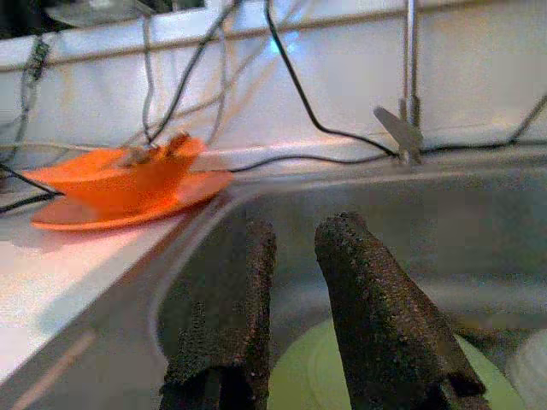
The camera is separated from point (338, 232) by 9.2 centimeters.
The distance from the camera to point (435, 177) is 44.1 centimeters.
Looking through the camera, point (157, 152) is about 34.3 centimeters away.
The camera is separated from point (342, 82) by 50.3 centimeters.
From the look of it, point (504, 78) is 48.3 centimeters from the camera.
The picture puts point (509, 25) at a depth of 46.1 centimeters.
